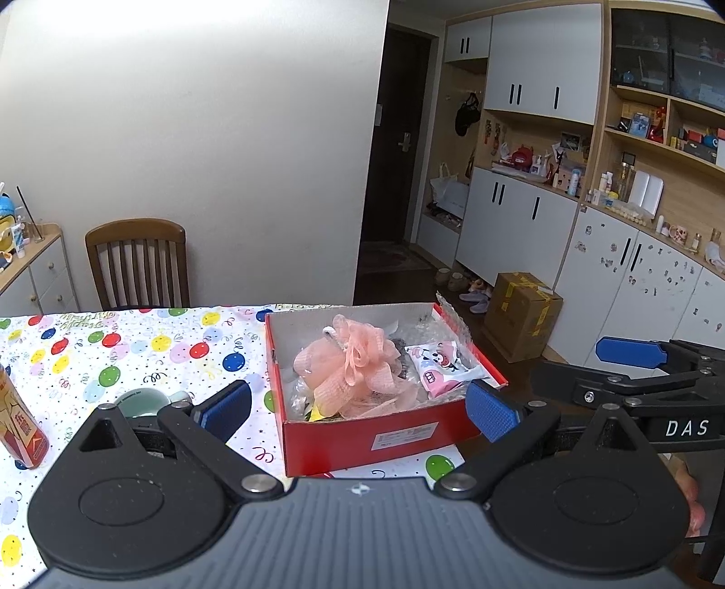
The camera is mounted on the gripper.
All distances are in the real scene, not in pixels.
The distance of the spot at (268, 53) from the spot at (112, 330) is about 1.06 meters.
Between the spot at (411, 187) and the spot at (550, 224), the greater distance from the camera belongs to the spot at (411, 187).
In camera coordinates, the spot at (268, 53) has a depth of 0.96 meters.
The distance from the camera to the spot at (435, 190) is 2.99 meters.
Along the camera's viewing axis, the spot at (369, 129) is 1.25 meters out.
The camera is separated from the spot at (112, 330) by 0.55 meters.
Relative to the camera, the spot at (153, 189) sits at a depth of 1.05 meters.
